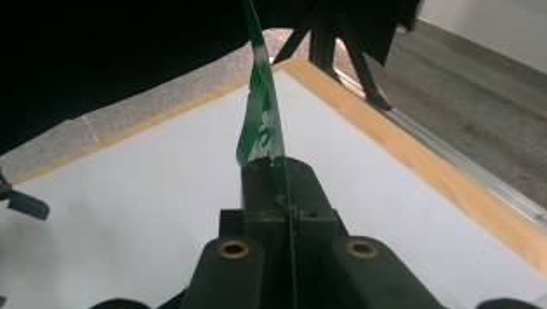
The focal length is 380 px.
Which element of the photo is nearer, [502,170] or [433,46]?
[502,170]

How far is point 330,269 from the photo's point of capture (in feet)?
0.23

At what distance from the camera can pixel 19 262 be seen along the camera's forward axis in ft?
1.27

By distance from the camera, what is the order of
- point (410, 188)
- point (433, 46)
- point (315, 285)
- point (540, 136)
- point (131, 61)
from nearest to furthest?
point (315, 285) → point (410, 188) → point (131, 61) → point (540, 136) → point (433, 46)

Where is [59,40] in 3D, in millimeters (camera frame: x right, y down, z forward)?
(-464, -247, 786)

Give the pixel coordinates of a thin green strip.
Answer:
(261, 106)

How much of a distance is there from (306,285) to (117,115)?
1.59m

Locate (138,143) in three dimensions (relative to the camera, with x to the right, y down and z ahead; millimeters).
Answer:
(-186, -16, 505)

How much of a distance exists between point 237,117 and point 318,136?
4.66 inches

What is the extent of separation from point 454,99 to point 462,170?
1.239ft

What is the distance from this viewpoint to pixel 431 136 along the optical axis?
54.42 inches

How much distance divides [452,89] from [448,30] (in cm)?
33.4

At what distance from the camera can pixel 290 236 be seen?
8.0cm

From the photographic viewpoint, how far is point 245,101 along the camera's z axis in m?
0.56

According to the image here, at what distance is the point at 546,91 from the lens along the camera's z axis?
1.53m

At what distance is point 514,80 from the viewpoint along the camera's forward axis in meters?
1.59

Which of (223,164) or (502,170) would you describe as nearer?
(223,164)

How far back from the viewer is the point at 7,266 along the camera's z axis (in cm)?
38.3
